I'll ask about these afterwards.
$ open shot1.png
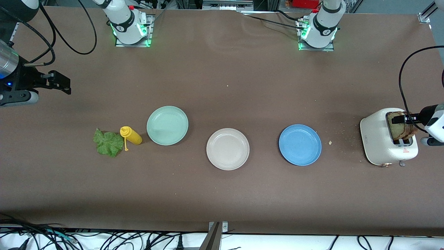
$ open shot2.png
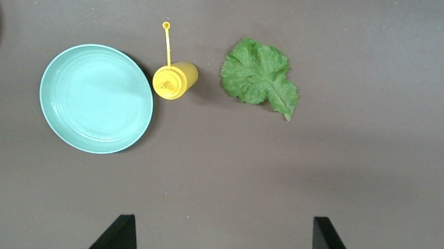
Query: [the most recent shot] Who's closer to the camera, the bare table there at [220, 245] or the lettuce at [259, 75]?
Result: lettuce
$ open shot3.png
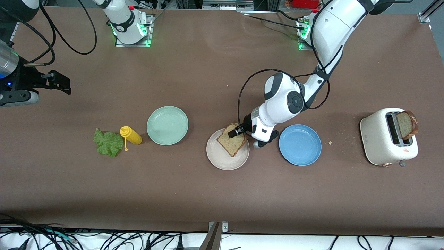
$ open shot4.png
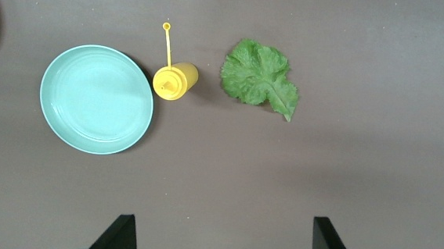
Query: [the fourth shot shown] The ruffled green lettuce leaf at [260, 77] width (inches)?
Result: 5.6
